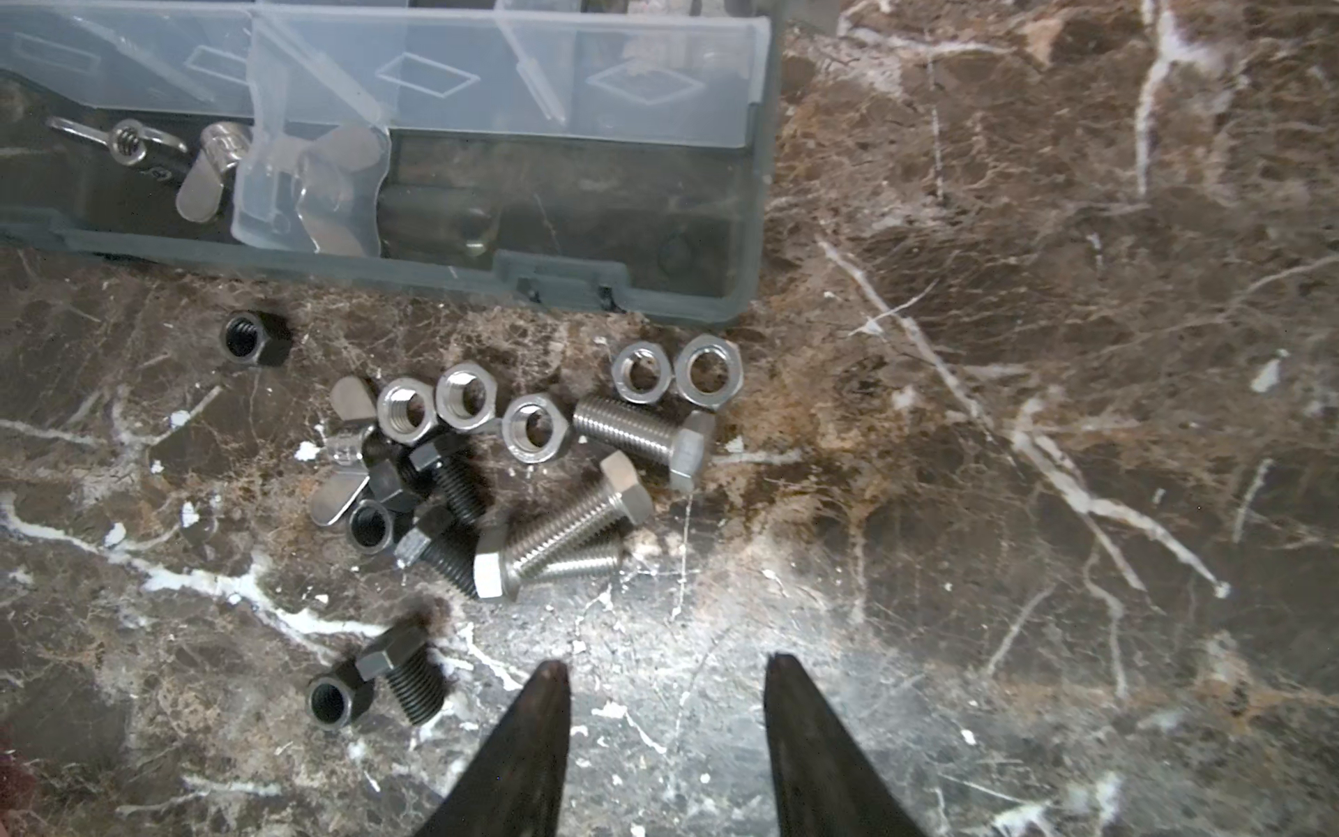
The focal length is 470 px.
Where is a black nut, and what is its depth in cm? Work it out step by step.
Pixel: (258, 338)
Edges: (255, 364), (258, 312)
Size in pixels = √((258 - 255)² + (364 - 312)²) = 52 px
True size ≈ 2.0 cm
Distance from the camera = focal length · true size / size in pixels = 470 · 2.0 / 52 = 18.1 cm
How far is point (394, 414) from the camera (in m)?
0.18
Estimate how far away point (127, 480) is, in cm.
20.8
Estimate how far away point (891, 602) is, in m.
0.17
